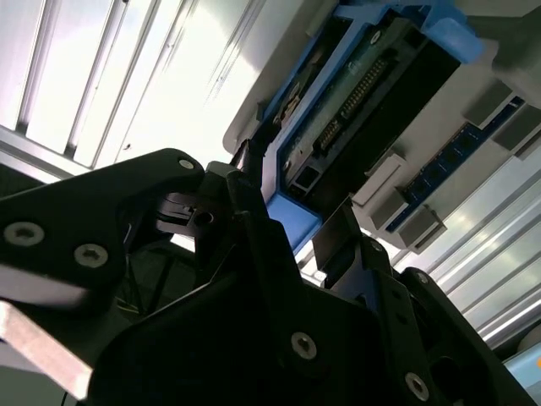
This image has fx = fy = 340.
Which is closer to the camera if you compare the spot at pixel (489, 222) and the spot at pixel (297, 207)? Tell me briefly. The spot at pixel (297, 207), it seems.
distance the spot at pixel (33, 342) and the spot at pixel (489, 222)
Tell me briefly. Estimated: 367 millimetres.
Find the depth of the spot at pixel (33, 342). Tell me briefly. Approximately 59 millimetres.
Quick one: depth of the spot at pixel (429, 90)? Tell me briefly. About 105 millimetres.
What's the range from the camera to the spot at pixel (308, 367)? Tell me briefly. 60 millimetres from the camera.
